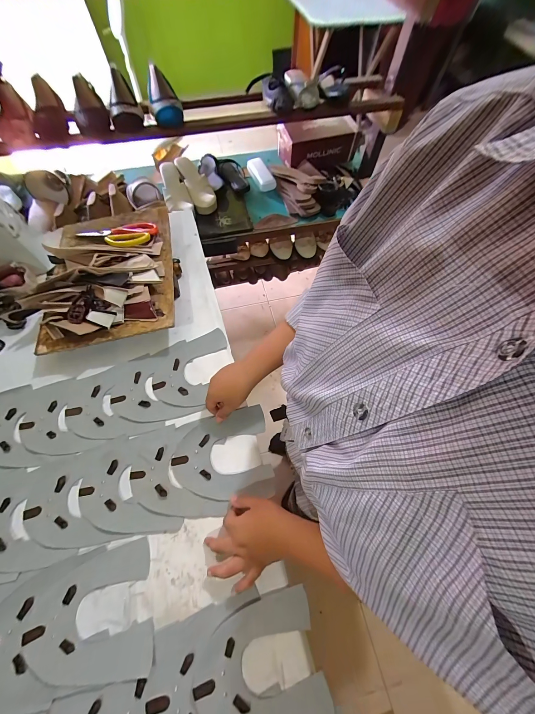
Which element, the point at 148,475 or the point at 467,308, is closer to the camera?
the point at 467,308

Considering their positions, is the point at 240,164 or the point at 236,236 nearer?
the point at 236,236

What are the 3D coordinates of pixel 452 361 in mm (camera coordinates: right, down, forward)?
(104, 2, 146)

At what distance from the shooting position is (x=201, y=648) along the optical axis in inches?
13.72

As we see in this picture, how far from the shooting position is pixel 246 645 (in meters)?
0.352

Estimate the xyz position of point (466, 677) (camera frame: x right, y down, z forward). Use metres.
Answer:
(0.106, 0.171, 0.139)

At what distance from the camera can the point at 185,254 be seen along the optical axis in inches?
25.56

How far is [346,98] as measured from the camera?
0.744 metres

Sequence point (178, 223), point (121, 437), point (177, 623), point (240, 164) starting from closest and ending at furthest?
1. point (177, 623)
2. point (121, 437)
3. point (178, 223)
4. point (240, 164)

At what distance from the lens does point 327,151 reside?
1.002 m

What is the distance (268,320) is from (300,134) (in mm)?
814

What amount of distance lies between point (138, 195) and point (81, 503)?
0.953m

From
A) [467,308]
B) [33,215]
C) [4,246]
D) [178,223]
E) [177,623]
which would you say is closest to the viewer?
[467,308]

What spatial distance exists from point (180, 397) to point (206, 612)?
319mm

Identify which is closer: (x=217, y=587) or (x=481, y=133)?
(x=481, y=133)

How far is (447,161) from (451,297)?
0.310ft

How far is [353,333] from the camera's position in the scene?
20.3 cm

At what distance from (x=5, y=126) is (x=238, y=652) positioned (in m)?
1.132

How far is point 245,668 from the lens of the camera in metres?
0.344

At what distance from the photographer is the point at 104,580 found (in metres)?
0.380

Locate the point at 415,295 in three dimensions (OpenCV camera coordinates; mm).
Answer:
(97, -40, 170)

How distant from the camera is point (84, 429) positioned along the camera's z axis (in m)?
0.466

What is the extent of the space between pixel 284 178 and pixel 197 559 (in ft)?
3.740
